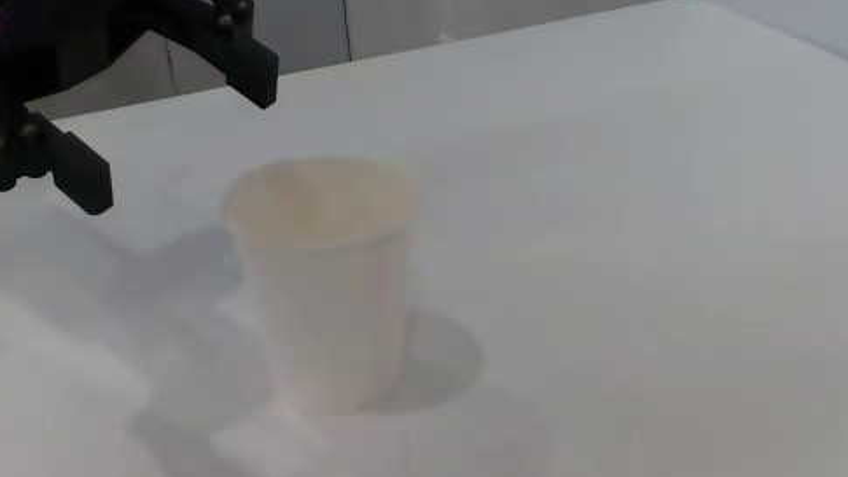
Before I do anything, I need to know how wide the cup located at [326, 271] is. I need it in cm. About 6.0 cm
I'm curious how long the cup located at [326, 271] is. I need it in cm. About 9.9 cm
Estimate the distance from the camera to the cup located at [326, 271]. I need it in cm. About 37.5 cm
